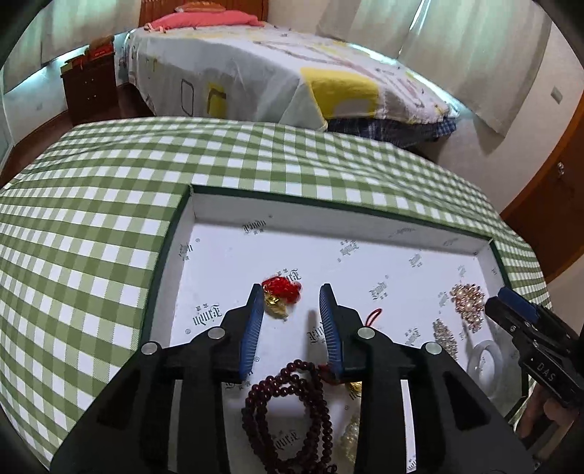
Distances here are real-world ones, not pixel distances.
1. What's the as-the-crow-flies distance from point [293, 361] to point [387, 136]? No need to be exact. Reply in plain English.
Measured in 3D, the distance from point [293, 361] to point [387, 136] is 667 millimeters.
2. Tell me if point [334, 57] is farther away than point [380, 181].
yes
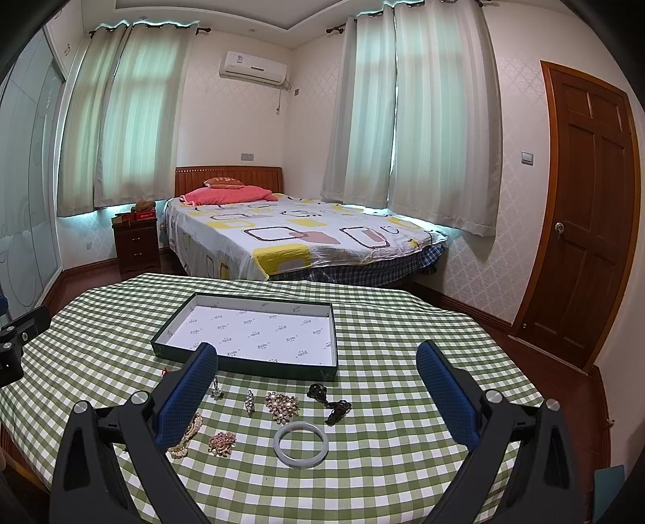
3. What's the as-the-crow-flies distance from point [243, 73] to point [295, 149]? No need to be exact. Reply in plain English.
Measured in 3D, the distance from point [243, 73] to point [295, 149] is 1217 millimeters.
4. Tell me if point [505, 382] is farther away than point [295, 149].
no
